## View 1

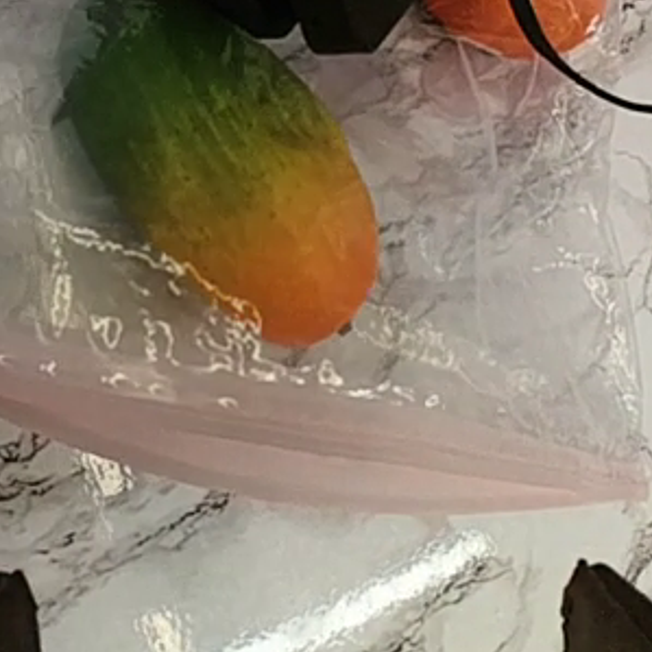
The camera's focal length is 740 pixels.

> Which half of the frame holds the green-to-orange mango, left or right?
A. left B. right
A
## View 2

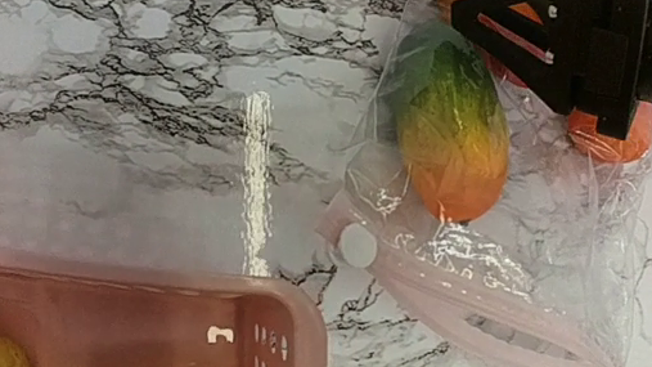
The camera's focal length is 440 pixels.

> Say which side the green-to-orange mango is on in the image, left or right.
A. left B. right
B
